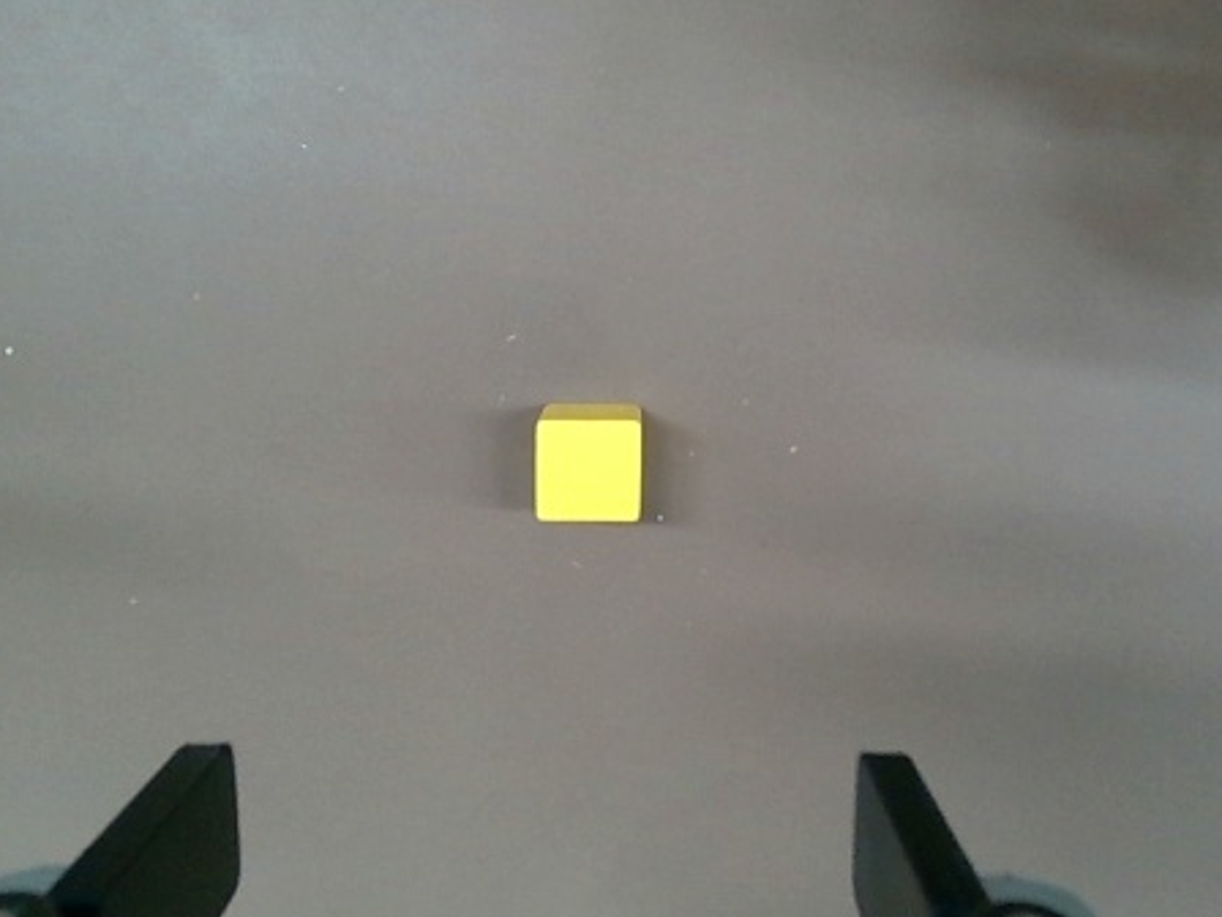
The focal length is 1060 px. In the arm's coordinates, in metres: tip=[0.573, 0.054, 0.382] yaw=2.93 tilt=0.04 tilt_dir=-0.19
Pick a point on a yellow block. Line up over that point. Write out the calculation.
Yellow block: at (585, 443)
Where the gripper would land: (624, 436)
Gap right in the picture ≈ -0.019 m
Gap up in the picture ≈ -0.003 m
Picture right, in the arm's axes = (cos(yaw), sin(yaw)) = (cos(2.93), sin(2.93)) = (-0.978, 0.210)
Picture up, in the arm's axes = (-sin(yaw), cos(yaw)) = (-0.210, -0.978)
Move = gap right · picture right + gap up · picture up = -0.019 · (-0.978, 0.210) + (-0.003) · (-0.210, -0.978) = (0.019, -0.001) m
New position = tip + move = (0.573, 0.054) + (0.019, -0.001) = (0.592, 0.053) m
Length of the move = √(0.019² + (-0.001)²) = 0.019 m
Lined up to begin with (within 0.02 m)? 0.019 < 0.02, so yes
